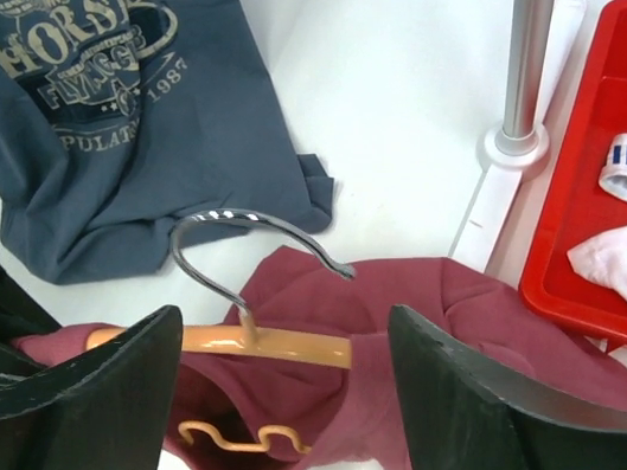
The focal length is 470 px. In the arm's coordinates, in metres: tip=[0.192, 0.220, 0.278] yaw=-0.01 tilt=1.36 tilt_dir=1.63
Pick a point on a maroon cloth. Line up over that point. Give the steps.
Maroon cloth: at (341, 411)
Spot straight below the gripper: (311, 346)
Gap right in the picture ~ 0.005 m
Gap up in the picture ~ -0.021 m
Picture right, in the arm's axes = (cos(yaw), sin(yaw)) = (cos(-0.01), sin(-0.01)) = (1.000, -0.010)
Picture up, in the arm's axes = (-sin(yaw), cos(yaw)) = (0.010, 1.000)
Move = gap right * picture right + gap up * picture up = 0.005 * (1.000, -0.010) + (-0.021) * (0.010, 1.000) = (0.005, -0.021) m
Goal = tip + move = (0.192, 0.220) + (0.005, -0.021) = (0.197, 0.199) m
Distance to move = sqrt(0.005**2 + (-0.021)**2) = 0.022 m
Already lined up (within 0.02 m)? 0.022 >= 0.02, so no
